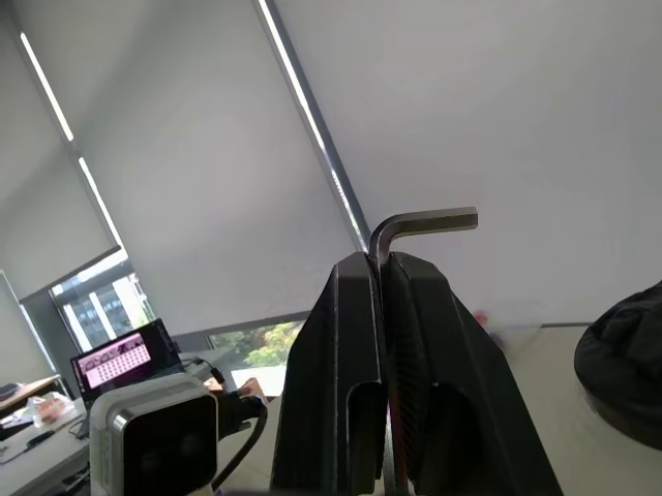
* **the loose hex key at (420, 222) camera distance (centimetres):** 10.2
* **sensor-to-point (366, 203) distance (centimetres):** 89.0
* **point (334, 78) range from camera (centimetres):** 83.2
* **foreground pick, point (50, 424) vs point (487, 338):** point (487, 338)
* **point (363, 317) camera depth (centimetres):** 7.0
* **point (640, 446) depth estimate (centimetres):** 36.3
